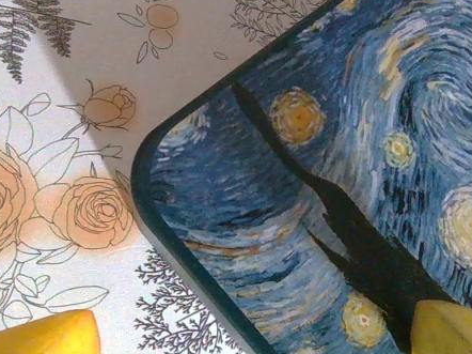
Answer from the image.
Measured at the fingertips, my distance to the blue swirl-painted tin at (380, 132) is 5.5 cm.
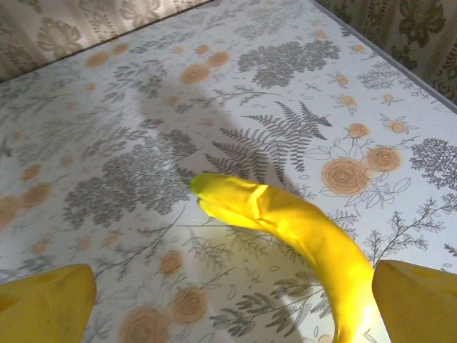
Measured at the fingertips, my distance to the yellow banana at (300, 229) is 9.3 cm.
